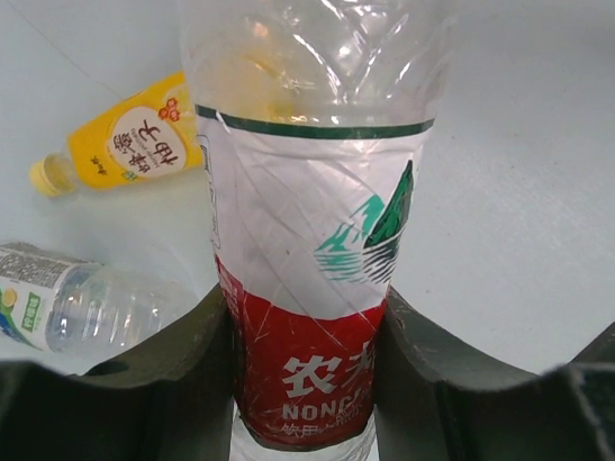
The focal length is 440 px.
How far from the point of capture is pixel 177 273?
1.142 ft

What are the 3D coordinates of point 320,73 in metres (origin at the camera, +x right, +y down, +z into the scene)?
(0.002, -0.028, 0.078)

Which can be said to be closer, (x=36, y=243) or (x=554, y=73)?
(x=554, y=73)

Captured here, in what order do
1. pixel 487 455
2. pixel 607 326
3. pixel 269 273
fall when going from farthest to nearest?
pixel 607 326, pixel 269 273, pixel 487 455

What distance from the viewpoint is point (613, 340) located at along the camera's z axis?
0.287m

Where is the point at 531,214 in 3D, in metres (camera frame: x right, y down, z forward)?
(0.155, -0.011, 0.302)

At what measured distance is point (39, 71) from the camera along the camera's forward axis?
38.4 cm

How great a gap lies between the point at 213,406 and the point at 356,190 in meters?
0.055

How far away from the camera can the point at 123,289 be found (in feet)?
1.015

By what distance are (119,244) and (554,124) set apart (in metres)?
0.342

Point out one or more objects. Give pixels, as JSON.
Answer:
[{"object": "slim clear bottle", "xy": [309, 217]}]

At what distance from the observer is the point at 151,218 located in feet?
1.164

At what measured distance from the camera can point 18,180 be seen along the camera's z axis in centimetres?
38.1

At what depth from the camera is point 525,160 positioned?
0.304 meters

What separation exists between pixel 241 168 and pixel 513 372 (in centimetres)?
6.0

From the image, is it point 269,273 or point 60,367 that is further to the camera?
point 60,367

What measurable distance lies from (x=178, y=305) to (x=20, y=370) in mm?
298

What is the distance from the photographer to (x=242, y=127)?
82 mm
